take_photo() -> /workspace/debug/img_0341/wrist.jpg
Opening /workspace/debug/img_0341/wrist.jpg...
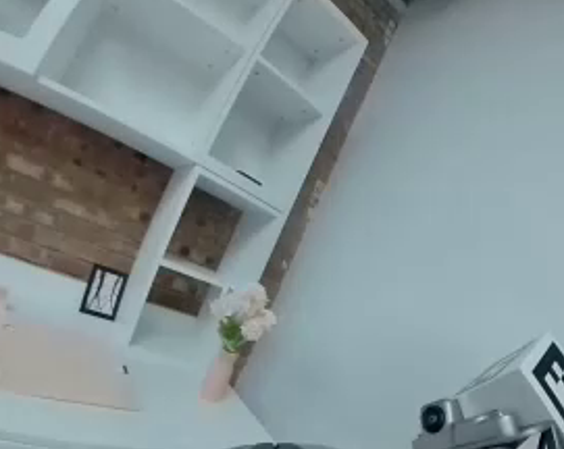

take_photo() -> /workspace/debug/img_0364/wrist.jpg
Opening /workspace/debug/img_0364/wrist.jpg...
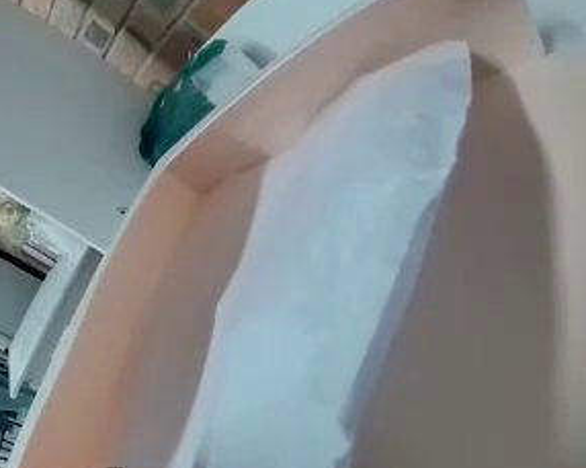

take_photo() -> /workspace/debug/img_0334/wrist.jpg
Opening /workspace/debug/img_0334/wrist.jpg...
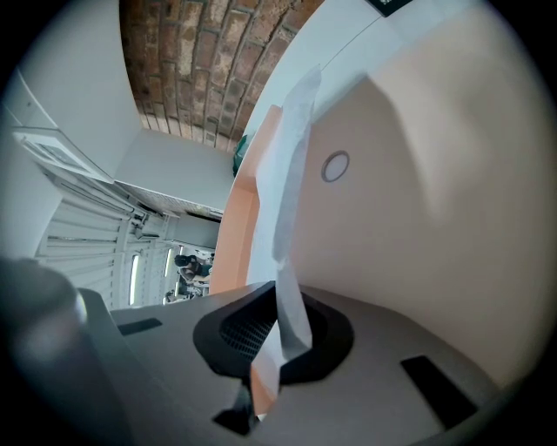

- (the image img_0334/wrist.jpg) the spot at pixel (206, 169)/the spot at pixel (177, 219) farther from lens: spot at pixel (177, 219)
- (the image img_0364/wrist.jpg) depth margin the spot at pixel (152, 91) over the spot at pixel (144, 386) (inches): 15
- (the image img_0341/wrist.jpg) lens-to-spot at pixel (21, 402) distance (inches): 13
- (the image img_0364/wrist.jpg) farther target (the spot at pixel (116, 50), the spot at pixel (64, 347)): spot at pixel (116, 50)
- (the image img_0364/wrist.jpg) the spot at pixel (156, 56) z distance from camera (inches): 18
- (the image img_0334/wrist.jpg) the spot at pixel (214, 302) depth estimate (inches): 3
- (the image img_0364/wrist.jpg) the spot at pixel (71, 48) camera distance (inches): 13
